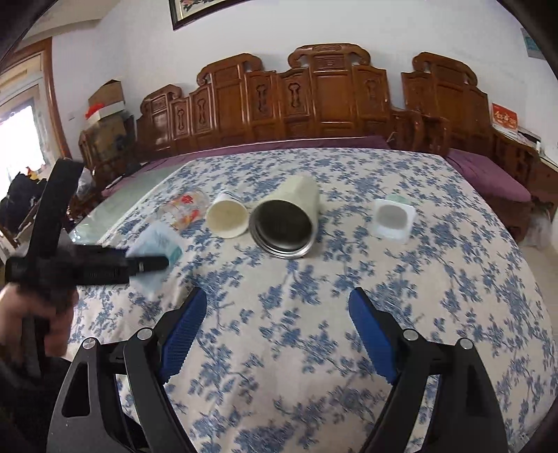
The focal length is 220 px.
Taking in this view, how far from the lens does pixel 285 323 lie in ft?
0.73

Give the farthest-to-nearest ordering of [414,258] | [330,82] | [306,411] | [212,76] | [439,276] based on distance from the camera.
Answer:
1. [212,76]
2. [330,82]
3. [414,258]
4. [439,276]
5. [306,411]

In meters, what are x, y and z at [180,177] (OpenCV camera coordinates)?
(-0.339, -0.201, 0.676)

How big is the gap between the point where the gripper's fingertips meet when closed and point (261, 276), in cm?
15.9

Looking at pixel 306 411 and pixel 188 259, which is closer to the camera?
pixel 306 411

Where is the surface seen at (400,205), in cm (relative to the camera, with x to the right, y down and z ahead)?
(17.3, -4.2, 26.5)

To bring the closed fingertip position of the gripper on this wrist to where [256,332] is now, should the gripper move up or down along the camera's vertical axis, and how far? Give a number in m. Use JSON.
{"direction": "down", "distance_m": 0.072}

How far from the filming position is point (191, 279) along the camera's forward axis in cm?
29.4

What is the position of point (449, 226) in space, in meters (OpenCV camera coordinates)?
(0.309, -0.015, 0.294)

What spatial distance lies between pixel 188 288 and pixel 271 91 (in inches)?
53.09

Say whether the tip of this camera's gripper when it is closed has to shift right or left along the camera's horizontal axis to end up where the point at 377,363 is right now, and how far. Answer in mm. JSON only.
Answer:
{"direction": "right", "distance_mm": 42}

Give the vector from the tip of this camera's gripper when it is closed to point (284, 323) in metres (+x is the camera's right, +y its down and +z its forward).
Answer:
(0.006, 0.061, 0.095)

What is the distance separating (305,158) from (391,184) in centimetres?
28.2

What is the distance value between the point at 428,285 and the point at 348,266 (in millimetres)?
115

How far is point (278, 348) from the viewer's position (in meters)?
0.20

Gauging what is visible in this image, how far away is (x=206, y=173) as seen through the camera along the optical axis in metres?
0.65

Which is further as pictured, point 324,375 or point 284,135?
point 284,135

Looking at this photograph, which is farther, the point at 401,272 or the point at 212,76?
the point at 212,76

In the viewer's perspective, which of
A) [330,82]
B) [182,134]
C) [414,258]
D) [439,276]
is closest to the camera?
[439,276]

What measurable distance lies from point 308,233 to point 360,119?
1.15 meters

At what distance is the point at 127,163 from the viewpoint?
5.013ft

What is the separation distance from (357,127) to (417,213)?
1.02 m

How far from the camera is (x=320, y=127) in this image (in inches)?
46.79

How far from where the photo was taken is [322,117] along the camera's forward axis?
45.75 inches

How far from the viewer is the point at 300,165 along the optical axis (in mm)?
571

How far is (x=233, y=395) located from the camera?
16.2 cm

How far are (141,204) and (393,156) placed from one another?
0.80 metres
